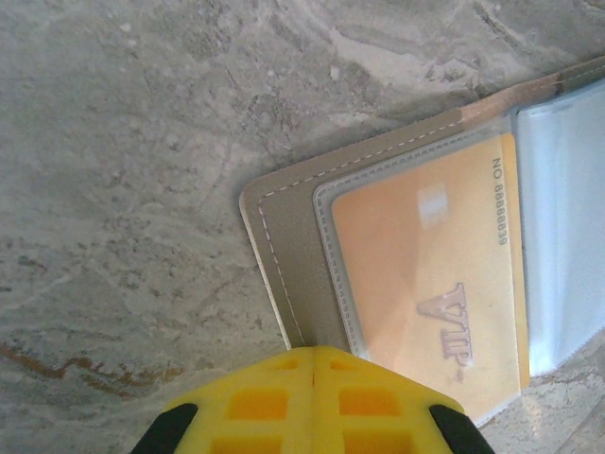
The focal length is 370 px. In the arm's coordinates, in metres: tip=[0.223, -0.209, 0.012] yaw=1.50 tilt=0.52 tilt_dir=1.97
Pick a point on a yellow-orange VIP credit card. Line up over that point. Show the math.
Yellow-orange VIP credit card: pixel (427, 241)
Going straight down, the gripper lands at: (306, 361)
Offset right in the picture ≈ 0.031 m
Offset up in the picture ≈ 0.030 m
Picture right, in the arm's axes = (cos(yaw), sin(yaw)) = (cos(1.50), sin(1.50)) = (0.071, 0.997)
Picture up, in the arm's axes = (-sin(yaw), cos(yaw)) = (-0.997, 0.071)
Move = offset right * picture right + offset up * picture up = 0.031 * (0.071, 0.997) + 0.030 * (-0.997, 0.071) = (-0.028, 0.033) m
Goal = tip + move = (0.223, -0.209) + (-0.028, 0.033) = (0.195, -0.176) m
Length of the move = sqrt((-0.028)^2 + 0.033^2) = 0.043 m
Already lined up (within 0.02 m)? 0.043 >= 0.02, so no
